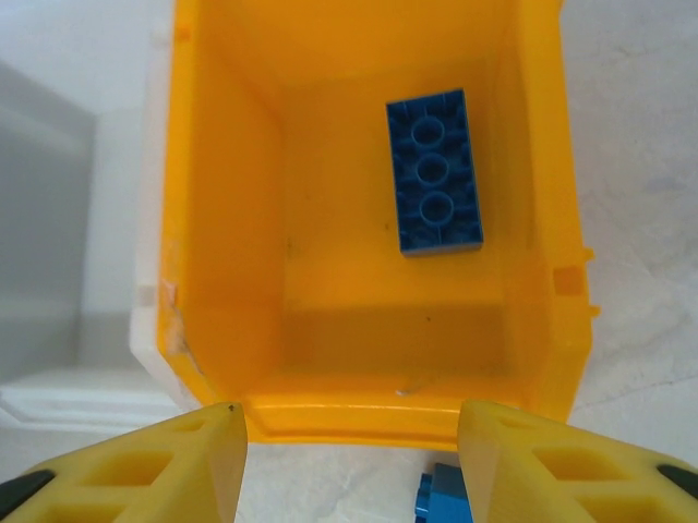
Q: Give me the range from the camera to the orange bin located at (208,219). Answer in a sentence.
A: The orange bin located at (208,219) appears at a camera distance of 14.4 centimetres.
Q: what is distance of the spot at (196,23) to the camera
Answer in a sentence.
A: From the viewpoint of this photo, the spot at (196,23) is 14.3 centimetres away.
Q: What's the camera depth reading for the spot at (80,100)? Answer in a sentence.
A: The spot at (80,100) lies at roughly 22.9 centimetres from the camera.
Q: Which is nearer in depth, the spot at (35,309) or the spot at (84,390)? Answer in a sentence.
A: Comparing the spot at (35,309) with the spot at (84,390), the nearer to the camera is the spot at (84,390).
